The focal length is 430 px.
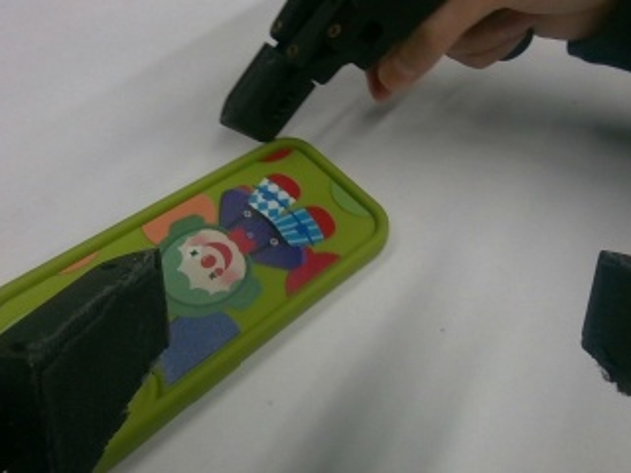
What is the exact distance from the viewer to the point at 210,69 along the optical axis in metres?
0.257

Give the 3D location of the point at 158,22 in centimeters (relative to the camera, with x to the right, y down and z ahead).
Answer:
(-10.1, -13.8, 28.0)

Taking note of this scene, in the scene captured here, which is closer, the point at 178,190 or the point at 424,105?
the point at 178,190

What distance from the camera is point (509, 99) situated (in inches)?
10.29

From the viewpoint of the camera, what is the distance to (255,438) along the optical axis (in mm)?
147

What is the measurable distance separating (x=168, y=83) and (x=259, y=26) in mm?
79

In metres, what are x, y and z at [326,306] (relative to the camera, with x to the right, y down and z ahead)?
(0.005, 0.029, 0.176)

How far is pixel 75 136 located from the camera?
0.221 metres

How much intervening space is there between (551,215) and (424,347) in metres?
0.104

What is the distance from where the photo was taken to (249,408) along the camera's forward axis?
0.153 meters

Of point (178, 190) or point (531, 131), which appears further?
point (531, 131)

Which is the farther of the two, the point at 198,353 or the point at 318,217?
the point at 318,217

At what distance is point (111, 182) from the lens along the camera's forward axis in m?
0.205

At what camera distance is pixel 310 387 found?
158 mm

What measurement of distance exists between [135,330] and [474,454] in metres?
0.129

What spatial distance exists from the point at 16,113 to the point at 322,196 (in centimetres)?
16.7

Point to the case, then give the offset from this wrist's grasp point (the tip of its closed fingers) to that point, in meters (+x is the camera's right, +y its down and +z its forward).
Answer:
(215, 267), offset (-0.054, 0.005, 0.058)

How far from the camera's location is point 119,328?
0.072 meters
